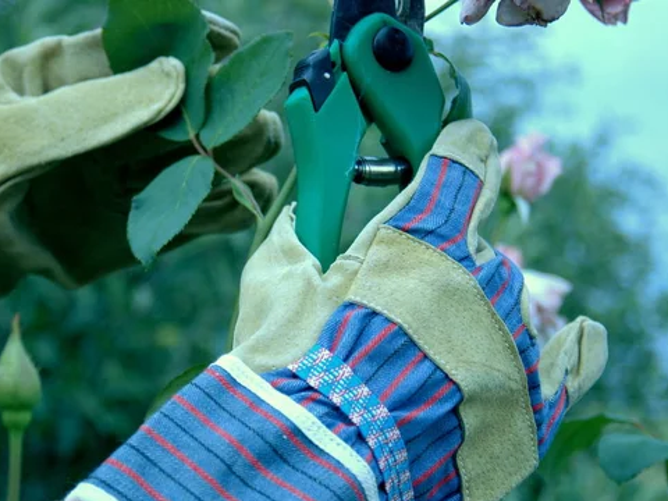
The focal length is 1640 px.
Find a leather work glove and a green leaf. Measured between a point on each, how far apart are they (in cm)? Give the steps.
Leather work glove: pixel (67, 170), depth ≈ 73.7 cm
Green leaf: pixel (245, 86), depth ≈ 66.5 cm
Gap in the image plane ≈ 8.6 cm
Depth gap = 73.7 − 66.5 = 7.2 cm
Distance = √(gap in the image plane² + depth gap²) = √(8.6² + 7.2²) = 11.2 cm
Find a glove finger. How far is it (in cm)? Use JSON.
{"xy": [50, 128], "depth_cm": 69.4}
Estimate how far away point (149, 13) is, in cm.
67.9
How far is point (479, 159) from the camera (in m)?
0.615
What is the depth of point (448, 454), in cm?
56.9
